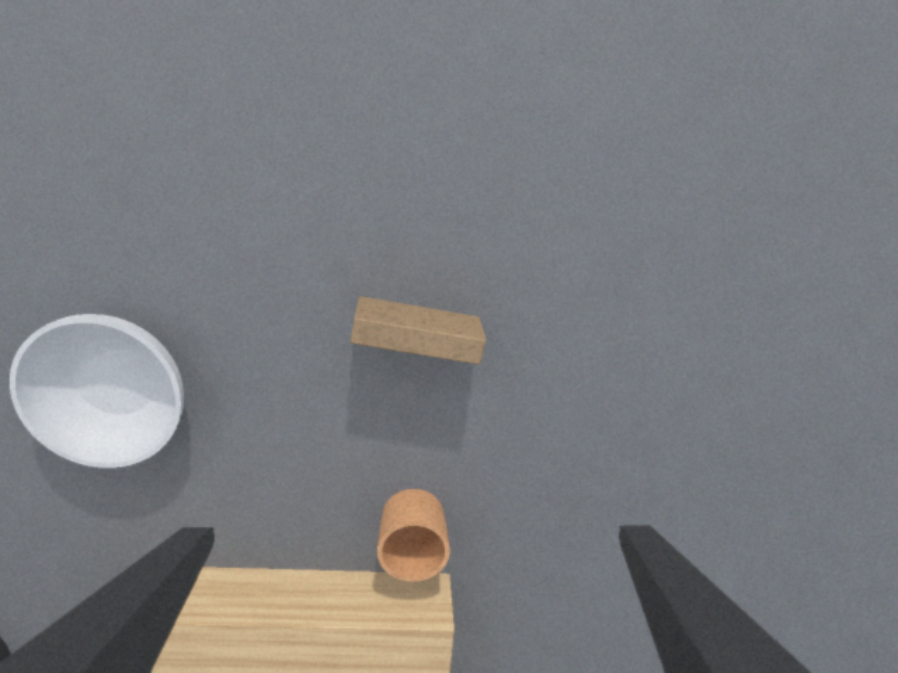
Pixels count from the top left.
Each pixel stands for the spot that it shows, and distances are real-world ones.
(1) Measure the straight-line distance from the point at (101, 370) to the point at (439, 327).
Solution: ~0.178 m
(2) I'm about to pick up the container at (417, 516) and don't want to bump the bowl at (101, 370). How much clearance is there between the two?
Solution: ~0.119 m
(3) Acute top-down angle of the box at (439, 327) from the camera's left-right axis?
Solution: ~11 deg
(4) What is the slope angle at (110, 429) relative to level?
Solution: ~35 deg
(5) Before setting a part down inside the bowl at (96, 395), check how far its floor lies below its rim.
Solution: ~0.022 m
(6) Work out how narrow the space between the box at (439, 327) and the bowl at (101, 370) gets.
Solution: ~0.089 m
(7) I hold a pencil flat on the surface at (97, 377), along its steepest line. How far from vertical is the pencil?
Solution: ~90 deg
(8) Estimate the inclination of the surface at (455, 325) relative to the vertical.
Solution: ~0 deg
